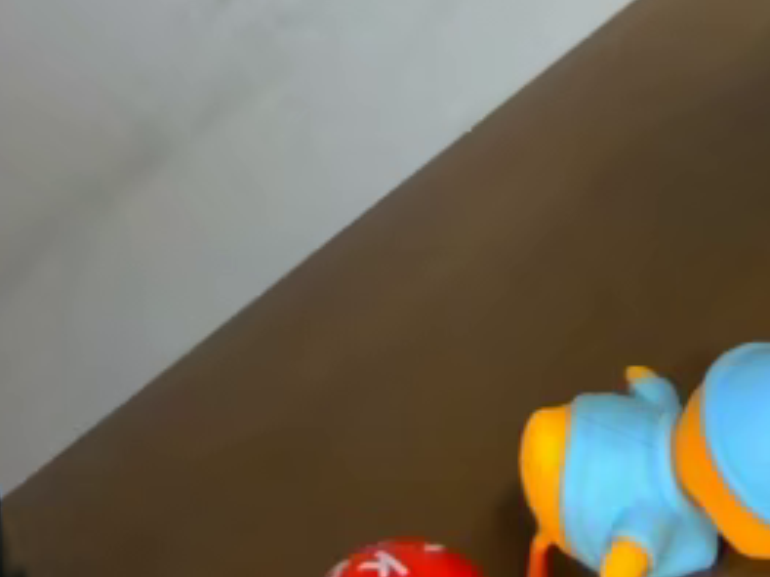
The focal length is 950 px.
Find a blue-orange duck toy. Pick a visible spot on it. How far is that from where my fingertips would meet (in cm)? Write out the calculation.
Where the fingertips would meet: at (464, 529), depth ≈ 9.5 cm
Blue-orange duck toy: at (657, 473), depth ≈ 27.7 cm
Ahead = object depth - fingertip depth = 27.7 - 9.5 = 18.2 cm
Right of the fingertips ≈ 5.4 cm
Down from the fingertips ≈ 4.8 cm
Distance = √(ahead² + right² + down²) = √(18.2² + 5.4² + 4.8²) = 19.6 cm
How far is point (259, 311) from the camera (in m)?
0.643
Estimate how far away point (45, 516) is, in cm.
62.3
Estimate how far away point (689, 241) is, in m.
0.405
